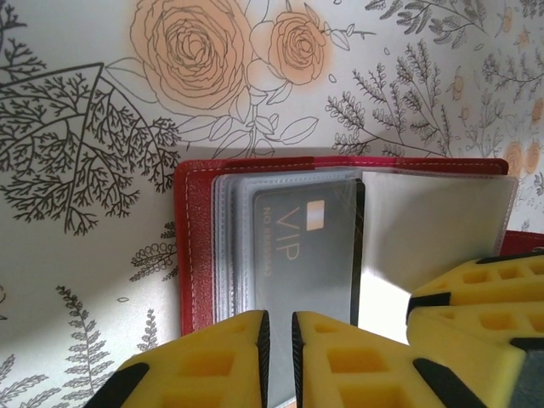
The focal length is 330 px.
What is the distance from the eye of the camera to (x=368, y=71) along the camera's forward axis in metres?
0.15

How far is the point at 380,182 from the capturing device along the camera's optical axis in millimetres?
145

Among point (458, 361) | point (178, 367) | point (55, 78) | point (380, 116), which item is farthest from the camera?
point (380, 116)

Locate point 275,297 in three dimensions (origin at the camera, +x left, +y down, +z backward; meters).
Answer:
(0.000, 0.034, -0.121)

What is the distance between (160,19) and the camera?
0.318ft

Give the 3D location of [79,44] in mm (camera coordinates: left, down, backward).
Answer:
(52, -42, -87)

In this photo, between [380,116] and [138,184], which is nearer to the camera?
[138,184]

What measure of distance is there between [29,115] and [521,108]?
304 mm

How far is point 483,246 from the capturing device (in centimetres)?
14.7

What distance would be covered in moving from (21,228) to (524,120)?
1.050ft

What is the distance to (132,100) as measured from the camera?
0.316 feet

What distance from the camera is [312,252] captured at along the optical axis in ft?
0.42

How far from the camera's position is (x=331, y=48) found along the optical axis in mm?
135

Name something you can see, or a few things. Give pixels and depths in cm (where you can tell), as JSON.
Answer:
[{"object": "clear pocket", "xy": [280, 221]}, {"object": "red card holder", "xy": [194, 254], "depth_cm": 10.9}, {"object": "grey VIP credit card", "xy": [302, 263], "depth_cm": 12.6}]

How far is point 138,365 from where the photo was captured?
6.3 cm

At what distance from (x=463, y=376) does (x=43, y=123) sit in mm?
145

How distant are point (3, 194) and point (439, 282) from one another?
0.497 feet

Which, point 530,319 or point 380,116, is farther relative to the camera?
point 380,116
